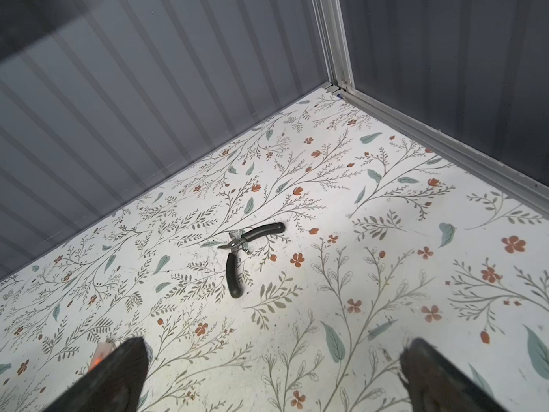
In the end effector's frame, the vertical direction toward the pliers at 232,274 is down.
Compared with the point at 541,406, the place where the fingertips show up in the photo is higher.
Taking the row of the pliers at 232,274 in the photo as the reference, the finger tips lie below it.
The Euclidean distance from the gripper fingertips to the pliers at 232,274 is 0.226 m.
